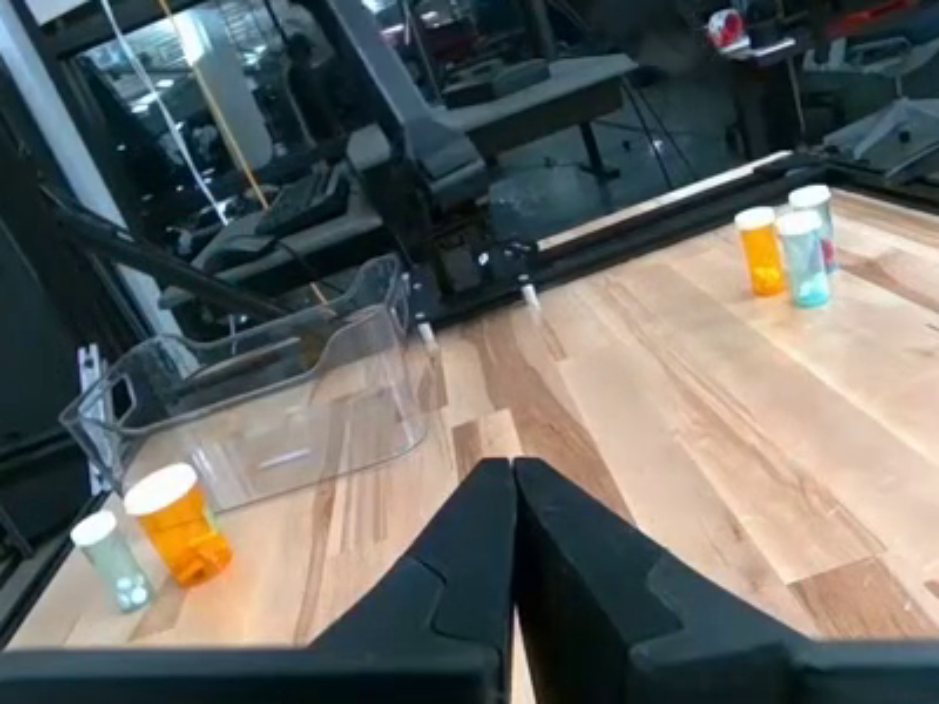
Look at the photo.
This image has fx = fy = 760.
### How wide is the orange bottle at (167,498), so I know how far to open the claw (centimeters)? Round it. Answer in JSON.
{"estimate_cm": 4}

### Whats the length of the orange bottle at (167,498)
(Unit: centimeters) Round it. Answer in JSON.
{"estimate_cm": 7}

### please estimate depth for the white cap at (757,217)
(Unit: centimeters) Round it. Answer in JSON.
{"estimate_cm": 58}

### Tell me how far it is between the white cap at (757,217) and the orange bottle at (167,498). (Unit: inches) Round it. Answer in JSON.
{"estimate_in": 18}

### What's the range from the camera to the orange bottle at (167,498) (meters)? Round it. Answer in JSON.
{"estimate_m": 0.45}

